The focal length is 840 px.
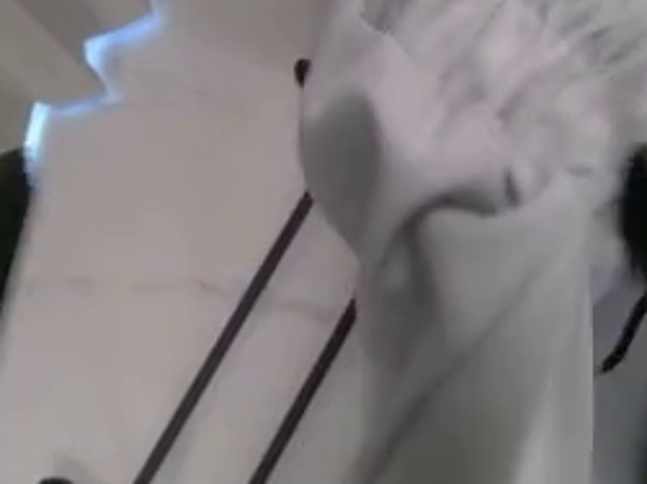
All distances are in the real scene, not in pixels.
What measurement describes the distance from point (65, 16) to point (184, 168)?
1.060 ft

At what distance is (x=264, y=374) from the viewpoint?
113.7cm

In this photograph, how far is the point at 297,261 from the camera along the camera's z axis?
1186mm

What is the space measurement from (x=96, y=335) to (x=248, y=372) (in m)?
0.253

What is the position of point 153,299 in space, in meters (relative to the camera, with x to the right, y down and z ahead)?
(-0.252, 0.085, 1.228)

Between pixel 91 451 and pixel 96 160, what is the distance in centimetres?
46.9

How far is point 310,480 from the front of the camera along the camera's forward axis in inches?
42.05

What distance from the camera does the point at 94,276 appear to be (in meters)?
1.272

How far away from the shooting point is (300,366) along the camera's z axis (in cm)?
112.8

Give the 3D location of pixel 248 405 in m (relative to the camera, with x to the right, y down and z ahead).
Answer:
(-0.102, 0.217, 1.128)

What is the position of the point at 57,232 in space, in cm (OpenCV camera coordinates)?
(-42.7, -1.5, 132.1)

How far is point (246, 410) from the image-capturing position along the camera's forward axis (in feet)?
3.693

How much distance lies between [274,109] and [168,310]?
35.0 cm

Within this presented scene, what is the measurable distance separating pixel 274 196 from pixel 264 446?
0.359 metres

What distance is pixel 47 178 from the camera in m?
1.355

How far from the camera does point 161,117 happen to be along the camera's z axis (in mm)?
1354

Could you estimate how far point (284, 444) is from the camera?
3.588ft

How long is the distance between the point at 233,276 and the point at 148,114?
13.51 inches
